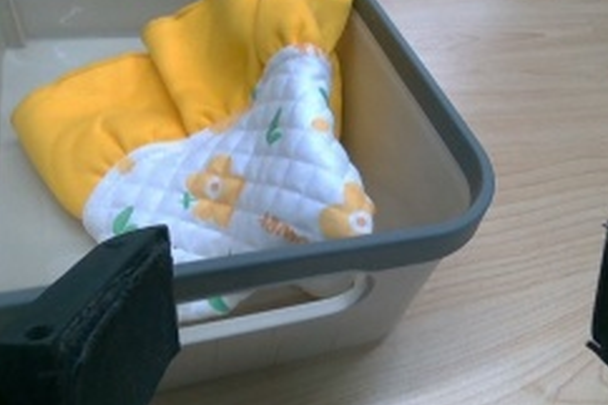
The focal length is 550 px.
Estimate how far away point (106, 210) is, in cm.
23.1
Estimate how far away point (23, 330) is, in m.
0.07
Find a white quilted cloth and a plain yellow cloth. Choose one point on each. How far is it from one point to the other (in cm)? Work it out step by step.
White quilted cloth: pixel (249, 187), depth ≈ 21.8 cm
Plain yellow cloth: pixel (141, 99), depth ≈ 26.8 cm
Offset in the image plane ≈ 7.6 cm
Depth offset = 26.8 - 21.8 = 5.0 cm
Total distance = √(offset in the image plane² + depth offset²) = √(7.6² + 5.0²) = 9.1 cm
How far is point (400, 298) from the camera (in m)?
0.21
